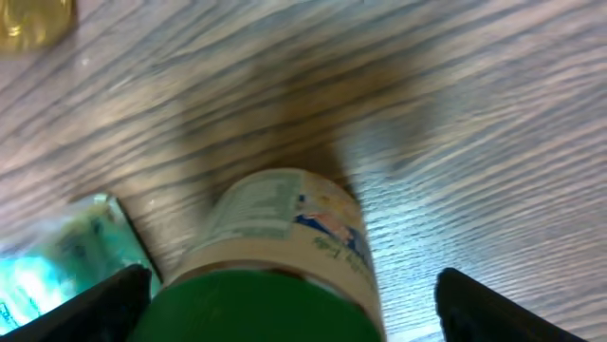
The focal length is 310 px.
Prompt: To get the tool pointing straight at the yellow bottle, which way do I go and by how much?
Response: 94 mm left and 74 mm up, then it's aligned.

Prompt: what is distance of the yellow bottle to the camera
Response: I'd estimate 109 mm.

